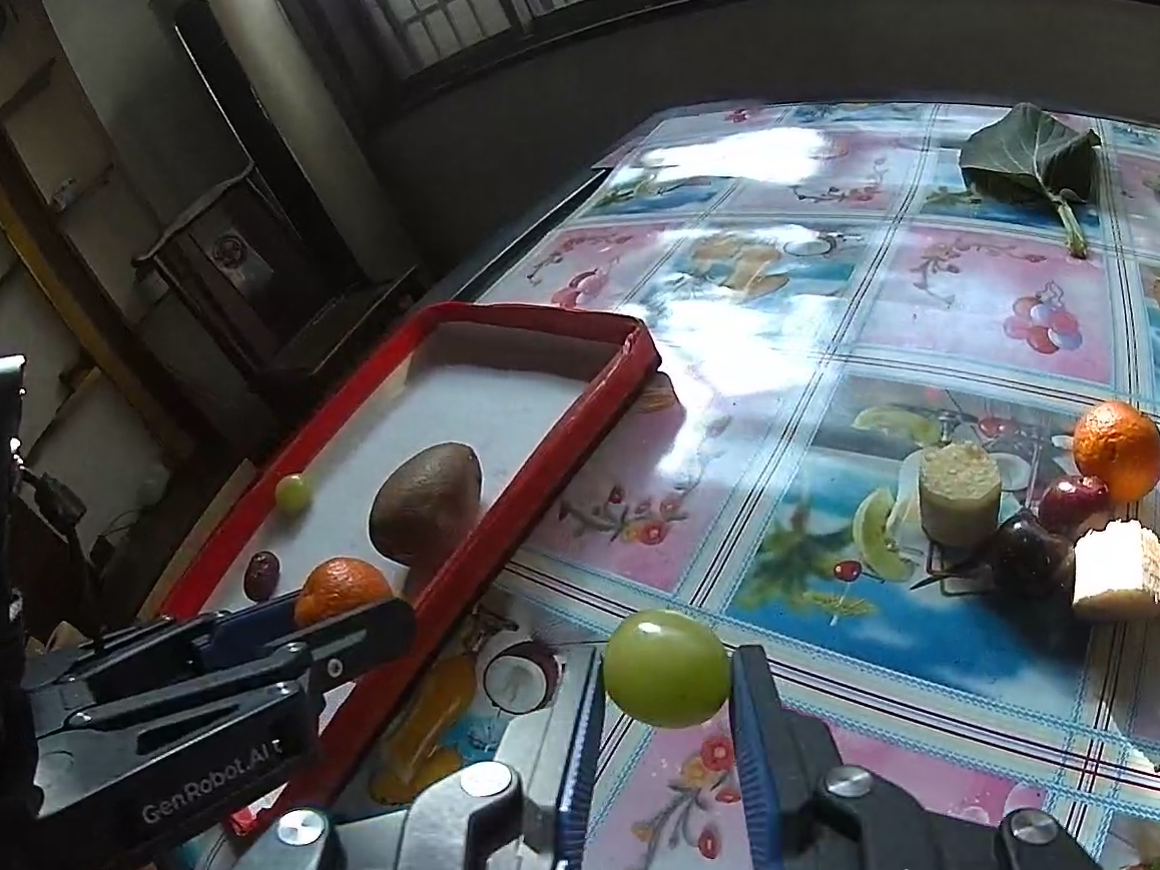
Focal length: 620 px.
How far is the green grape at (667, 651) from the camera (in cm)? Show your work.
Physical size ≈ 2.3 cm
Edge pixels: (667, 610), (667, 729)
Apparent size = 729 - 610 = 119 px
Depth = focal length × physical size / apparent size = 620 × 2.3 / 119 = 12.0 cm
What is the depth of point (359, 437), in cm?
36.9
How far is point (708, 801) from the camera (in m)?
0.171
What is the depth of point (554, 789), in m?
0.078
